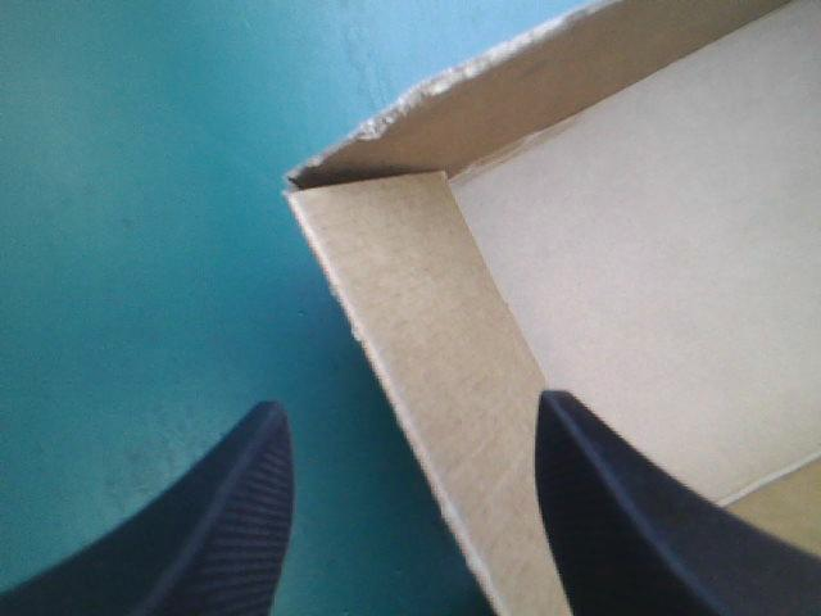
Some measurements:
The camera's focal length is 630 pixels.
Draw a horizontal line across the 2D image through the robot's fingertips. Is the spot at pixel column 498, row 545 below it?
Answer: yes
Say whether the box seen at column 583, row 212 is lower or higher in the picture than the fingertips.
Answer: higher
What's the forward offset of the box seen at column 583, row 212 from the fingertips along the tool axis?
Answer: about 6.6 inches
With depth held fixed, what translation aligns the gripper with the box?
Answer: right: 3.0 inches, up: 0.0 inches
